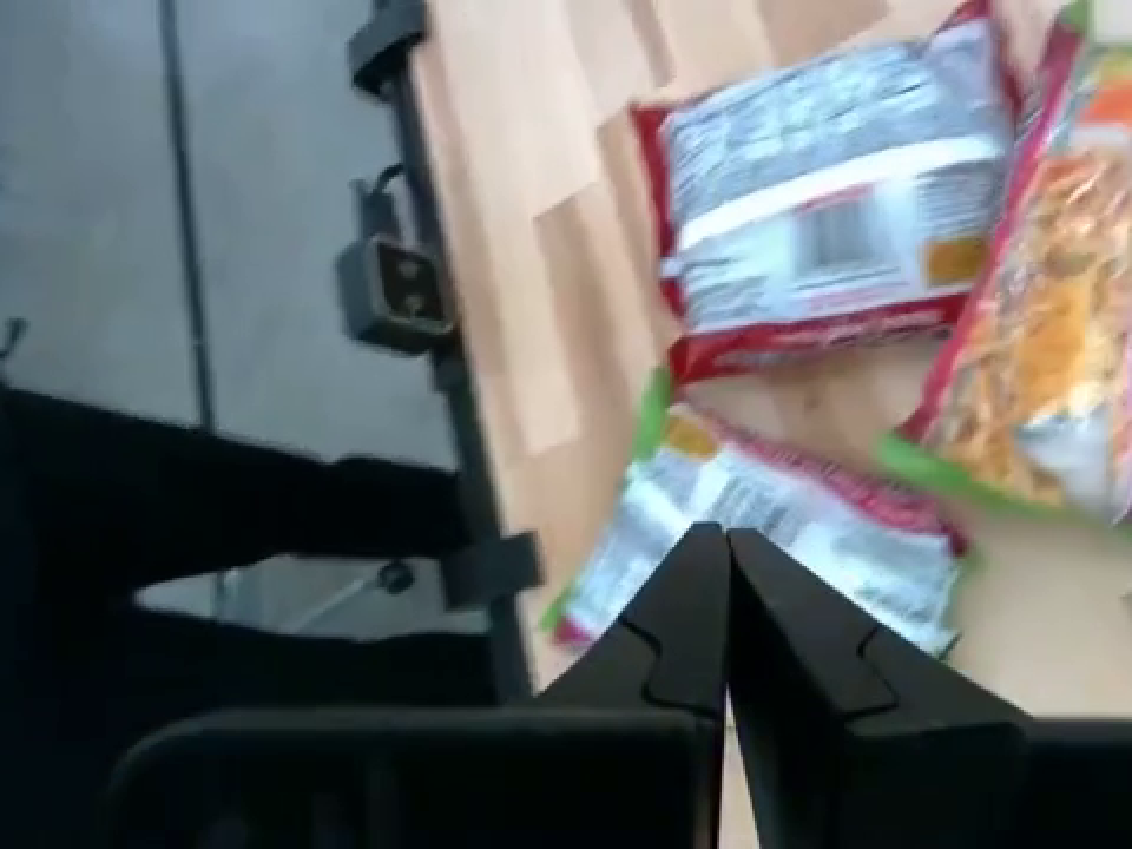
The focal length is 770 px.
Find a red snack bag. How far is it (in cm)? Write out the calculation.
Location: (826, 168)
Edges: (807, 62), (868, 343)
Apparent size = √((868 − 807)² + (343 − 62)²) = 288 px
Actual size ≈ 10.3 cm
Distance from the camera = focal length × actual size ÷ apparent size = 770 × 10.3 ÷ 288 = 27.5 cm
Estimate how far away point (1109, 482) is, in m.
0.205
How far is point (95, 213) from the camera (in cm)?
228.7
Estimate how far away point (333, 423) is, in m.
1.679
